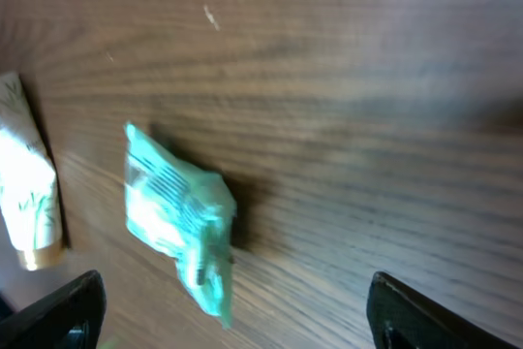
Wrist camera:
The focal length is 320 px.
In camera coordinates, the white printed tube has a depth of 0.320m.
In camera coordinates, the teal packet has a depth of 0.175m.
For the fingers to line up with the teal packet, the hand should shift 0.030m to the left.
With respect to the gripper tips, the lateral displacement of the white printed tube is 0.219m to the left.
